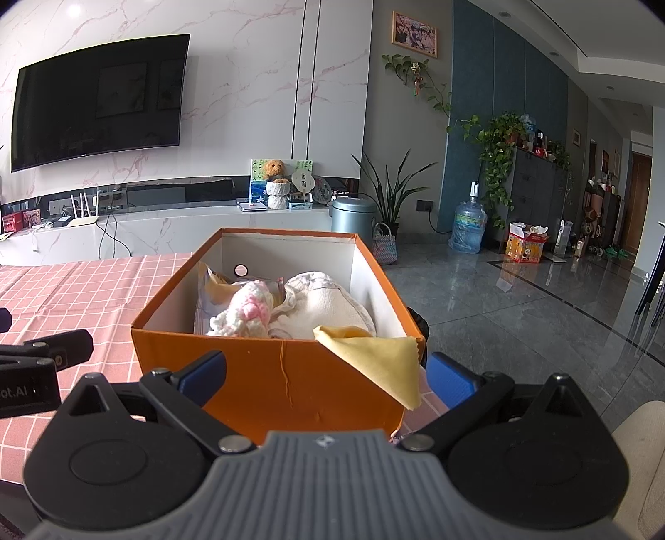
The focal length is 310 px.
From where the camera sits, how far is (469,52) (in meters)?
1.873

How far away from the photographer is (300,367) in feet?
0.675

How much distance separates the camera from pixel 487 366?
1015mm

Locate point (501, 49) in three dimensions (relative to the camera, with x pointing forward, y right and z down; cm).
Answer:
(193.3, 158.5, -214.1)

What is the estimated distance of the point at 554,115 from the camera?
7.885 ft

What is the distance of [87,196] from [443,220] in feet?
8.449

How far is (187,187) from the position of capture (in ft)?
5.473

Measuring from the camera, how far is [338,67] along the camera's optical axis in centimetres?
167.3

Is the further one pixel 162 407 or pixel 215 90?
pixel 215 90

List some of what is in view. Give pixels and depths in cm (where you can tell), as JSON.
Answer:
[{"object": "orange cardboard box", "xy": [287, 374], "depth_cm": 20.7}, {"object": "water bottle", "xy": [470, 229]}, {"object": "yellow cloth", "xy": [382, 362], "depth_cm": 18.8}]

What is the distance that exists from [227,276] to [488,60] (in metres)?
2.884

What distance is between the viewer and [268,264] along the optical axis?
469 mm

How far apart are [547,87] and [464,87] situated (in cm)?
141.2

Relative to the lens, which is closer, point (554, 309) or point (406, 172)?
point (554, 309)

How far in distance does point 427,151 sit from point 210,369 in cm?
238.5

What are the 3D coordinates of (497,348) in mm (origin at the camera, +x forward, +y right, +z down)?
(1118, 688, 279)

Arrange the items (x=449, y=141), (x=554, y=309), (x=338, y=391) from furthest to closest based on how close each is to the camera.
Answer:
(x=449, y=141) > (x=554, y=309) > (x=338, y=391)

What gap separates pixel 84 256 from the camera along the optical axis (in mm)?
1335
